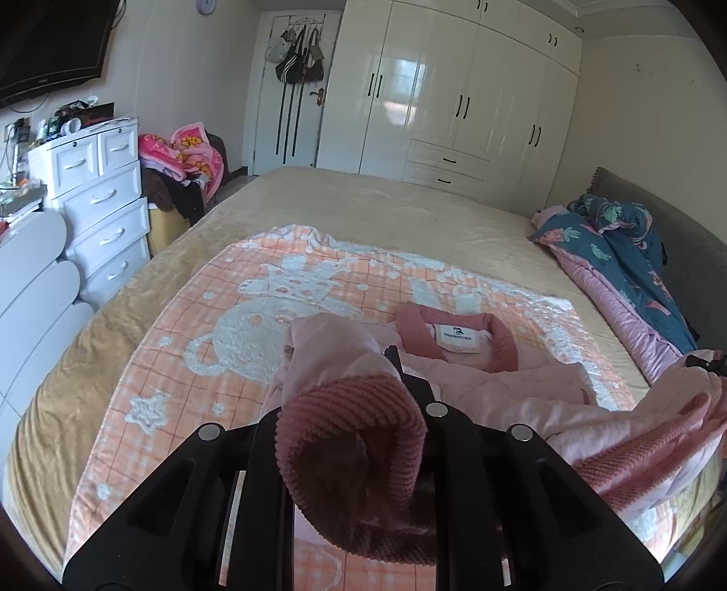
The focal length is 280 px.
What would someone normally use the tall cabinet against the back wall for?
Storing clothes

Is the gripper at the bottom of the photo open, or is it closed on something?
It is closed on a bunched-up part of the pink garment.

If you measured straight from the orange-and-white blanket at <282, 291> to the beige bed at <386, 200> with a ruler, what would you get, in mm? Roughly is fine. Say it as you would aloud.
Eight hundred fourteen millimetres.

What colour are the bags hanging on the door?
Mostly black, with a pale one

